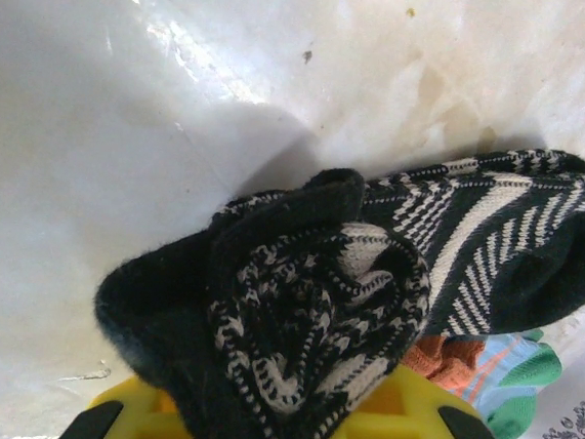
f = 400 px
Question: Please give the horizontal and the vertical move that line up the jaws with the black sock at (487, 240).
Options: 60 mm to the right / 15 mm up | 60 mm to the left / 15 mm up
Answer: 60 mm to the right / 15 mm up

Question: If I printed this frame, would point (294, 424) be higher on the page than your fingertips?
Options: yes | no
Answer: no

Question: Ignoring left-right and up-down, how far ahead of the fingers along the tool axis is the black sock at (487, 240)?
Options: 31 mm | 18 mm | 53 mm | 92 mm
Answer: 31 mm

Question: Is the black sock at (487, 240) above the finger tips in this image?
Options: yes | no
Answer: yes

